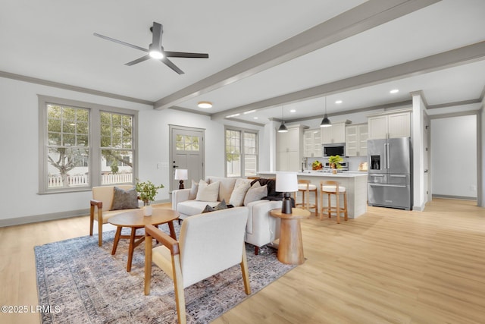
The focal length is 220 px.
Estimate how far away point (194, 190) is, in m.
4.277
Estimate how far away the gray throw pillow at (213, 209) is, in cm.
269.7
